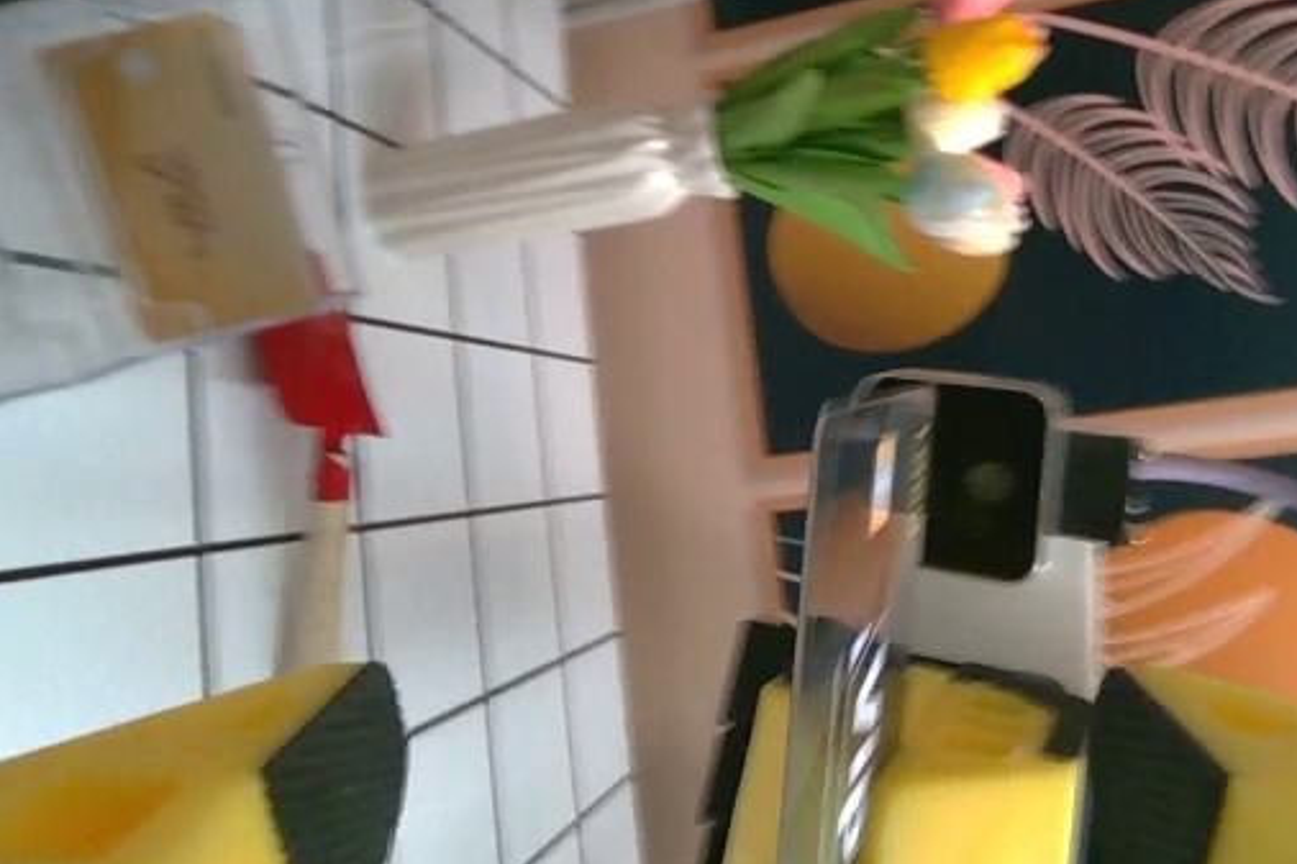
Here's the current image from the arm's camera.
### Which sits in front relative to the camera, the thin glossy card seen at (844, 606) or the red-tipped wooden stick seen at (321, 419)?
The thin glossy card is nearer.

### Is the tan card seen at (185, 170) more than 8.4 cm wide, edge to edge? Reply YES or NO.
NO

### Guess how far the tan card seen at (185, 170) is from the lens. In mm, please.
Depth: 300 mm.

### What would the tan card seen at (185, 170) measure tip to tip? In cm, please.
I'd say 9.1 cm.

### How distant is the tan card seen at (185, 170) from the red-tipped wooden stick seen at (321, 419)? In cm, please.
Around 13.8 cm.

